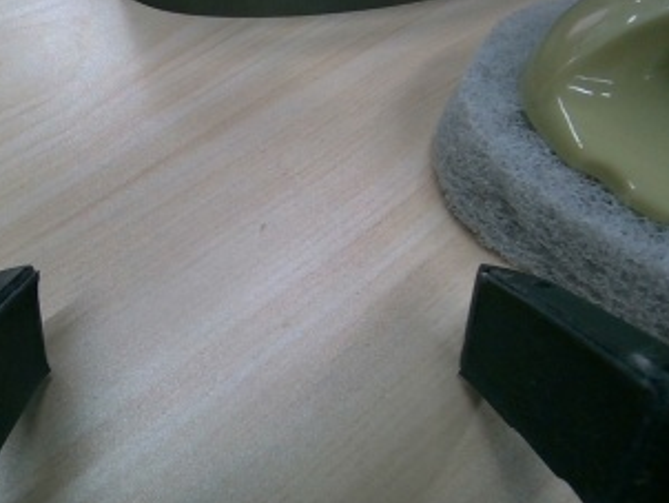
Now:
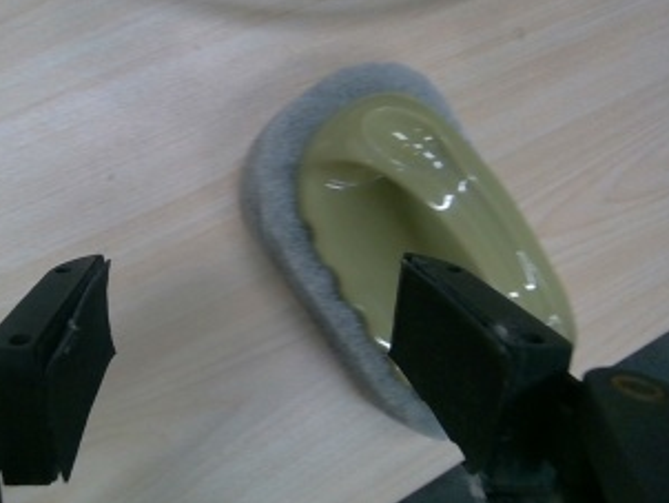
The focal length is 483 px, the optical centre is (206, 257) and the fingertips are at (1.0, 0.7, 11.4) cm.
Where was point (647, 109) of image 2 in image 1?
out of view
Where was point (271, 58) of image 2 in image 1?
[406, 67]
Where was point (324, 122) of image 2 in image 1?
[530, 56]
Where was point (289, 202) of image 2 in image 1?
[544, 155]
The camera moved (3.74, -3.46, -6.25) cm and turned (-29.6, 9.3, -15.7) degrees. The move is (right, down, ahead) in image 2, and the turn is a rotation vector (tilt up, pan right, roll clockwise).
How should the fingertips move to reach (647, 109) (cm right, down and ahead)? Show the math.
In image 1: out of view, so can't triangulate
Depth by eye ≈ 20.9 cm
Right of the camera ≈ 19.3 cm
Down from the camera ≈ -6.5 cm
Offset = (right, down, depth) - fingertips = (19.3, -6.5, 20.9) - (1.0, 0.7, 11.4) = (18.3, -7.2, 9.5) cm
Between the fingers? no
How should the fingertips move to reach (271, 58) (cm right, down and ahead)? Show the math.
In image 1: (406, 67)
Lens distortion: small
Corrected for the turn = (406, 67) rotated by (29.6, -9.3, 15.7) degrees = (475, -212)
Parallax in y = -212 - 58 = -270 px
Pixels from centre = -212 - 257 = -469 px
Depth = (focal length × move down - pixels from centre × move ahead) / parallax = (483 × (-3.46) - (-469) × (-6.25)) / (-270) = (-1671.18 - 2931.25) / (-270) = -4602.43 / (-270) = 17.0 cm
Right of the camera = (x - centre x) × depth / focal length = (271 - 206) × 17.0 / 483 = 2.3 cm
Down from the camera = (y - centre y) × depth / focal length = (58 - 257) × 17.0 / 483 = -7.0 cm
Offset = (right, down, depth) - fingertips = (2.3, -7.0, 17.0) - (1.0, 0.7, 11.4) = (1.3, -7.7, 5.6) cm
Between the fingers? no
